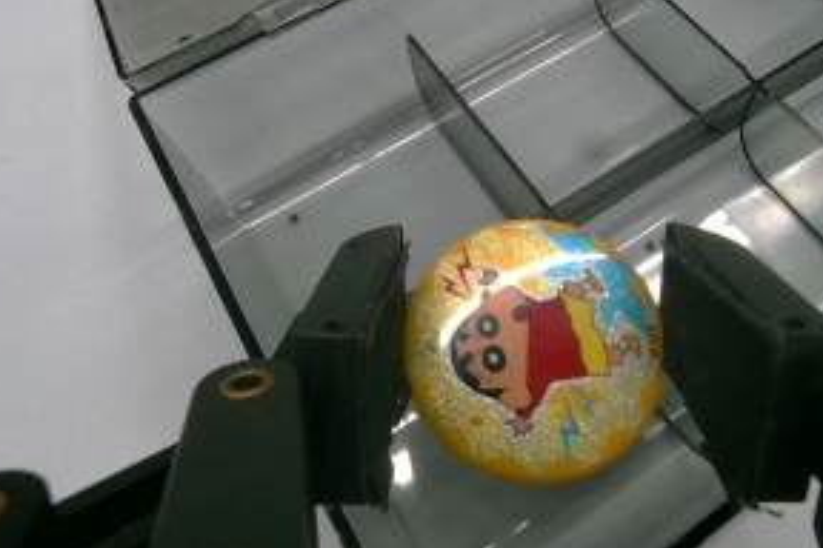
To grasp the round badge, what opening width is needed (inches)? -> About 1.4in
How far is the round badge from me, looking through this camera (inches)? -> About 3.4in
